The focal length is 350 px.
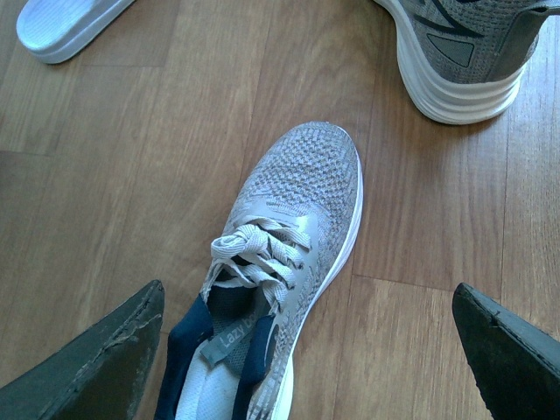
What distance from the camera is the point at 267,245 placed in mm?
198

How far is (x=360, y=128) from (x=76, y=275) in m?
0.294

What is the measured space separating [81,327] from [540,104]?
0.433m

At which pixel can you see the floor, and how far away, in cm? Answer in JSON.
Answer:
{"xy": [105, 175], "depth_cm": 34.4}

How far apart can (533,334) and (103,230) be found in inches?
13.33

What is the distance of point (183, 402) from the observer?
0.232m

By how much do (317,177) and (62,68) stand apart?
1.116ft

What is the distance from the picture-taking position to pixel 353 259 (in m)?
0.279

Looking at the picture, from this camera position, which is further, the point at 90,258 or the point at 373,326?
the point at 90,258

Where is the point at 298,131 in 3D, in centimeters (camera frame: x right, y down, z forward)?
(1.4, -6.1, 25.9)

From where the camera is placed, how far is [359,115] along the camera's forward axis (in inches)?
12.04

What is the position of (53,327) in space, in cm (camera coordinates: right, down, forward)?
(-20.9, 10.6, 32.0)

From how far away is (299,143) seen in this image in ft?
0.829

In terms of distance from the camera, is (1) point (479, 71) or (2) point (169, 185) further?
(2) point (169, 185)

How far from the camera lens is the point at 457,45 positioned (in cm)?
21.7

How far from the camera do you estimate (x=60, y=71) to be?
389 millimetres

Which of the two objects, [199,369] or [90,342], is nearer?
[90,342]

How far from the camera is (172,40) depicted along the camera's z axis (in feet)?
1.197
